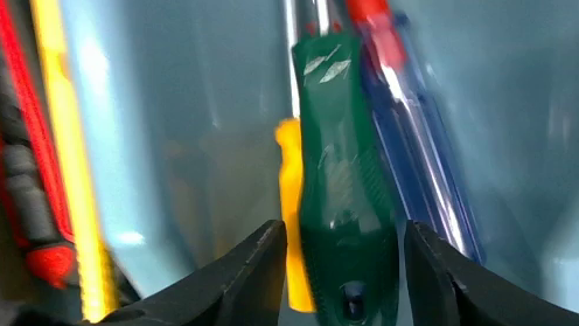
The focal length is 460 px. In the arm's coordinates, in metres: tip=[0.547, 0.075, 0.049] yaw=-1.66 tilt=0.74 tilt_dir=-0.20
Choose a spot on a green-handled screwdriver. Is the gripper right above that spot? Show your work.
Green-handled screwdriver: at (346, 240)
Spot straight below the gripper: (344, 230)
Offset right in the image ≈ -0.001 m
Offset up in the image ≈ 0.002 m
Image right, in the arm's axes = (cos(yaw), sin(yaw)) = (cos(-1.66), sin(-1.66)) = (-0.089, -0.996)
Image up, in the arm's axes = (-sin(yaw), cos(yaw)) = (0.996, -0.089)
Move = offset right * image right + offset up * image up = -0.001 * (-0.089, -0.996) + 0.002 * (0.996, -0.089) = (0.002, 0.001) m
Goal = tip + move = (0.547, 0.075) + (0.002, 0.001) = (0.549, 0.076) m
Length of the move = sqrt(0.002^2 + 0.001^2) = 0.002 m
Lined up (within 0.02 m)? 0.002 < 0.02, so yes
